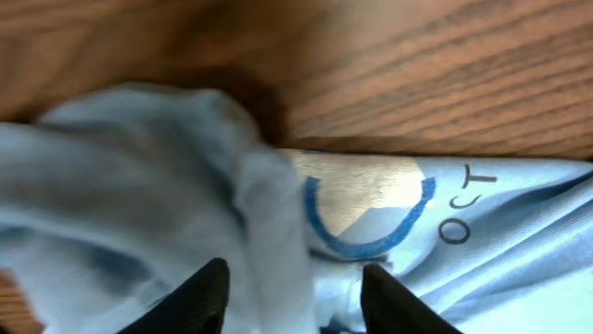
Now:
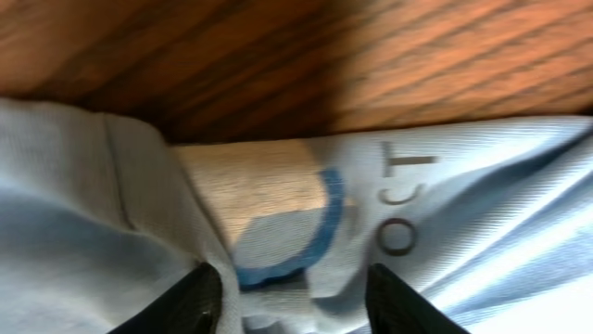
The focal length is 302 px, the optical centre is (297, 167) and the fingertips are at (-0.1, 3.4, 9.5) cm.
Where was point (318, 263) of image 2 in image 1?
[397, 245]
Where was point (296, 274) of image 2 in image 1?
[381, 252]
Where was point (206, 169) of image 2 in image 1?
[346, 171]
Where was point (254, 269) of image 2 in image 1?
[355, 245]
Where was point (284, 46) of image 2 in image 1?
[413, 95]
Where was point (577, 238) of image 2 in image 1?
[578, 243]
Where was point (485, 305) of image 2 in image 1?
[508, 289]
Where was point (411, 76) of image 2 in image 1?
[485, 124]
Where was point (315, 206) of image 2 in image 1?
[409, 204]
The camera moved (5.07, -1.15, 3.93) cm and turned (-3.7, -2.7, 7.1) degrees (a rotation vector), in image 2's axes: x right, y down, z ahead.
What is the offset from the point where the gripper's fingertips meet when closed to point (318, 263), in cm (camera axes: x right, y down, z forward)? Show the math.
In image 1: (397, 245)
Lens distortion: small
Corrected for the turn = (397, 245) rotated by (3.7, 2.7, -7.1) degrees = (419, 212)
Parallax in x = 419 − 318 = 101 px
Pixels from centre = 419 − 297 = 122 px
Depth = (focal length × move right − pixels from centre × move ahead) ÷ parallax = (302 × 5.07 − 122 × 3.93) ÷ 101 = (1531.14 − 479.46) ÷ 101 = 1051.68 ÷ 101 = 10.4 cm
Right of the camera = (x − centre x) × depth ÷ focal length = (318 − 297) × 10.4 ÷ 302 = 0.7 cm
Down from the camera = (y − centre y) × depth ÷ focal length = (263 − 167) × 10.4 ÷ 302 = 3.3 cm
From the fingertips = (right, down, depth) − fingertips = (0.7, 3.3, 10.4) − (-0.1, 3.4, 9.5) = (0.8, -0.1, 0.9) cm
Is that point where the fingertips would close? maybe
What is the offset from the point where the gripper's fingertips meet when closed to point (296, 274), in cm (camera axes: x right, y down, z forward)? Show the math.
In image 1: (381, 252)
Lens distortion: small
Corrected for the turn = (381, 252) rotated by (3.7, 2.7, -7.1) degrees = (404, 221)
Parallax in x = 404 − 296 = 108 px
Pixels from centre = 404 − 297 = 107 px
Depth = (focal length × move right − pixels from centre × move ahead) ÷ parallax = (302 × 5.07 − 107 × 3.93) ÷ 108 = (1531.14 − 420.51) ÷ 108 = 1110.63 ÷ 108 = 10.3 cm
Right of the camera = (x − centre x) × depth ÷ focal length = (296 − 297) × 10.3 ÷ 302 = 0.0 cm
Down from the camera = (y − centre y) × depth ÷ focal length = (274 − 167) × 10.3 ÷ 302 = 3.6 cm
From the fingertips = (right, down, depth) − fingertips = (0.0, 3.6, 10.3) − (-0.1, 3.4, 9.5) = (0.1, 0.2, 0.8) cm
Is that point where the fingertips would close? maybe
